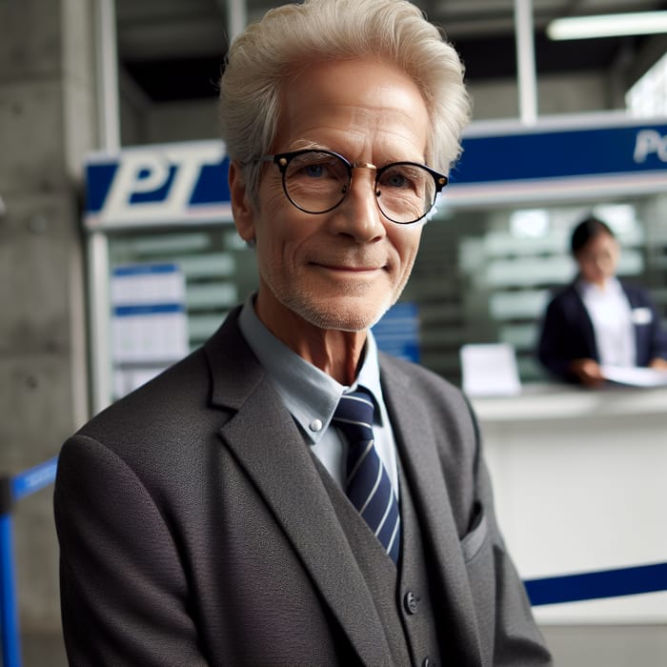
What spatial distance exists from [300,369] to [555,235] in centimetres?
416

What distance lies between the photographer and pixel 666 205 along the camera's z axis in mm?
4473

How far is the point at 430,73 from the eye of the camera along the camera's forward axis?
98 cm

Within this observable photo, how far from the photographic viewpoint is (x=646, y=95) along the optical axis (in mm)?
4500

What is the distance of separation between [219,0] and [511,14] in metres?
2.15

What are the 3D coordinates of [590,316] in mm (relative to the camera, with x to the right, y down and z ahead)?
(1561, -101, 3893)

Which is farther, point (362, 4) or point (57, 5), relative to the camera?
point (57, 5)

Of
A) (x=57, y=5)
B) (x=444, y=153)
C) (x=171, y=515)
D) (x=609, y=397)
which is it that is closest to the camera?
(x=171, y=515)

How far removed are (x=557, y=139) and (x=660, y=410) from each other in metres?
1.84

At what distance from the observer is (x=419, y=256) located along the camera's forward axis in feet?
15.6

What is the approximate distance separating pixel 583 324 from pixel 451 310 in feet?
3.63

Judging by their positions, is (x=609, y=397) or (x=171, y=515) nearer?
(x=171, y=515)

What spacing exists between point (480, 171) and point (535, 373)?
63.0 inches

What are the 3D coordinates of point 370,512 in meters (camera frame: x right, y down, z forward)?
(0.06, 0.28, 0.99)

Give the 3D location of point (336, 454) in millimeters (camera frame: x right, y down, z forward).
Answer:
(5, 194, 1024)

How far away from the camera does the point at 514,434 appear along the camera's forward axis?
3.84 m

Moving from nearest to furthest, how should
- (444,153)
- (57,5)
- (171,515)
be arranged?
(171,515) < (444,153) < (57,5)

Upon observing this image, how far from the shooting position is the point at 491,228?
4.68 metres

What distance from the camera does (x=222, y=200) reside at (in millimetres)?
4426

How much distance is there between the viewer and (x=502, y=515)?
379 centimetres

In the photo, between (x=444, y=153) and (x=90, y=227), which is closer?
(x=444, y=153)

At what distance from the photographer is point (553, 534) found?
12.4ft

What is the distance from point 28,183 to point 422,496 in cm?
424
